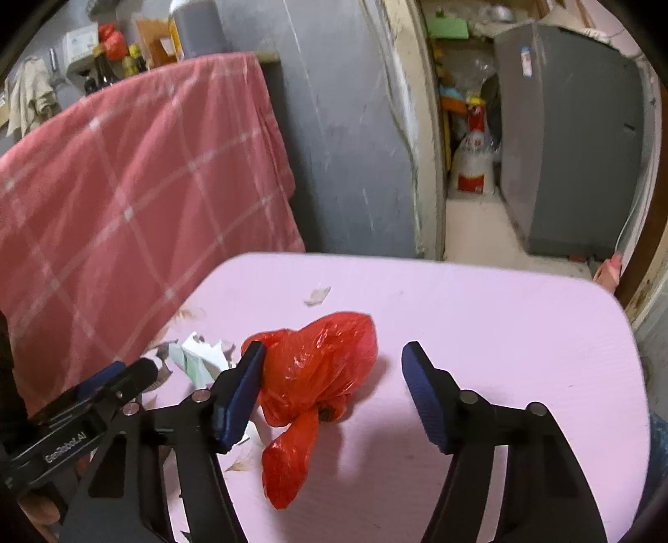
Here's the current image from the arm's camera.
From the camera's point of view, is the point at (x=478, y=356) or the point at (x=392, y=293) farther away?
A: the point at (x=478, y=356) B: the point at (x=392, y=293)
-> B: the point at (x=392, y=293)
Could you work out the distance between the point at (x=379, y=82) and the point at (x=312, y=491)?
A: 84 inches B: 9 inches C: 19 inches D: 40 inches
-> C: 19 inches
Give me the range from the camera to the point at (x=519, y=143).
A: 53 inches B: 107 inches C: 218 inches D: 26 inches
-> D: 26 inches
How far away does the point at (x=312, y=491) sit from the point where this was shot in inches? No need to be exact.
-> 4 inches
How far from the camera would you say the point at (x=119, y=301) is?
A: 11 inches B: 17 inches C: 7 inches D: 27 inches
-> C: 7 inches
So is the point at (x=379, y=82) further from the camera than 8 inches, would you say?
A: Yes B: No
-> A: Yes
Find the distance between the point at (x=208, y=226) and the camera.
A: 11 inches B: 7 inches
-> A: 11 inches
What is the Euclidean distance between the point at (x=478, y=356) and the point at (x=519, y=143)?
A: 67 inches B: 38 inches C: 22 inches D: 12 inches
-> B: 38 inches
